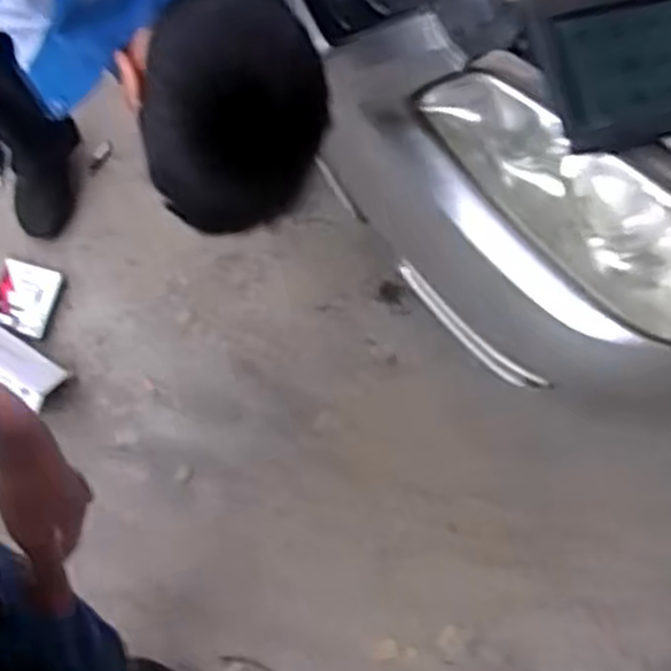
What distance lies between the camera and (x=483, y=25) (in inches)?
44.83

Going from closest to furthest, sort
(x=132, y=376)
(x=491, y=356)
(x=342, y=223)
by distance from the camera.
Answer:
(x=491, y=356) → (x=132, y=376) → (x=342, y=223)

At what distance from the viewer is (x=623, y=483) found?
1680 millimetres

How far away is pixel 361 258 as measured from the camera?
1.69m

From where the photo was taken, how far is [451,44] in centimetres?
113.1

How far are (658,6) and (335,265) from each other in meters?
0.76

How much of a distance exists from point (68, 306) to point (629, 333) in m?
0.93

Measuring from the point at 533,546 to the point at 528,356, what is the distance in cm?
33.7

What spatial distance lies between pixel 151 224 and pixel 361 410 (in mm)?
522

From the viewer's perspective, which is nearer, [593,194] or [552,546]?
[593,194]

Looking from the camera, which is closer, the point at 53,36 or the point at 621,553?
the point at 53,36

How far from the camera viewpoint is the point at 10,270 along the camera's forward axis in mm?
1522

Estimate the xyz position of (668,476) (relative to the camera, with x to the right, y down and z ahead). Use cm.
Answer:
(60.6, 26.1, 170.3)

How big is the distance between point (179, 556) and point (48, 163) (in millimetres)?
719

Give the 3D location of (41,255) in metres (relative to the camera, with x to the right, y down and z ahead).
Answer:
(-0.534, -0.147, 1.565)

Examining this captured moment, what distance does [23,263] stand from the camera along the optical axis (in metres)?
1.53

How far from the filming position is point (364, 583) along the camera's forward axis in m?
1.51

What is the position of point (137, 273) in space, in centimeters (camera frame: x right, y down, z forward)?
(-36.8, -11.5, 160.9)

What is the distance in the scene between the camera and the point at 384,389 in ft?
5.34

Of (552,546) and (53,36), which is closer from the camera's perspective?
(53,36)

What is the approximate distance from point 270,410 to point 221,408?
87mm

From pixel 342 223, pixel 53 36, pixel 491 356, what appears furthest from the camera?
pixel 342 223

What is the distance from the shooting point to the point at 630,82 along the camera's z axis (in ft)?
3.48
